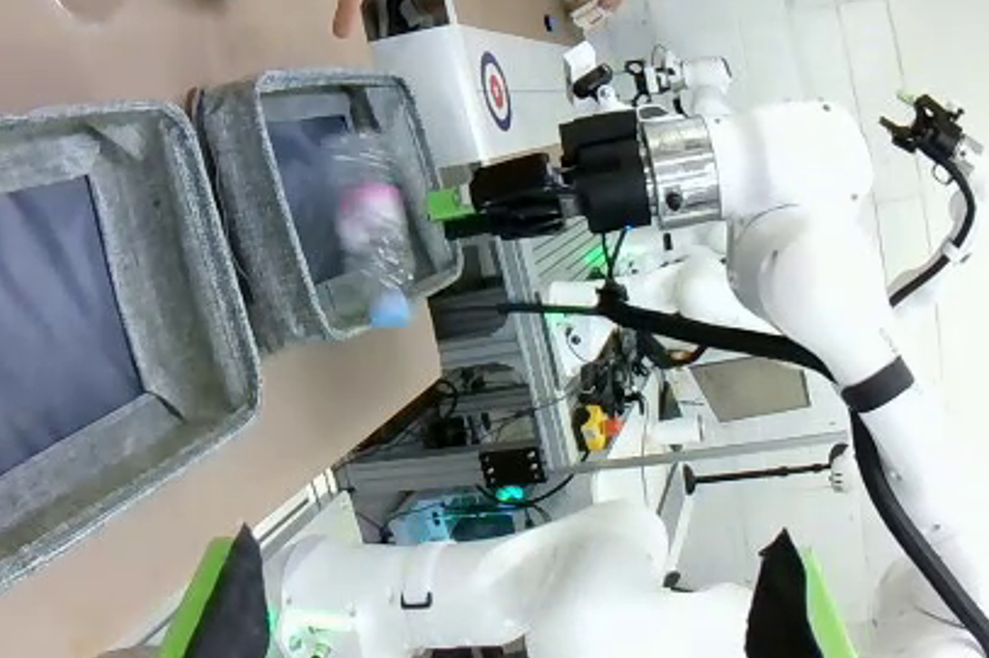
How wide is the bottle located at (373, 224) where the fingers would close on it in millimeters?
=> 67 mm
For this image, determine the depth of the bottle located at (373, 224). Answer in millimeters.
=> 846 mm
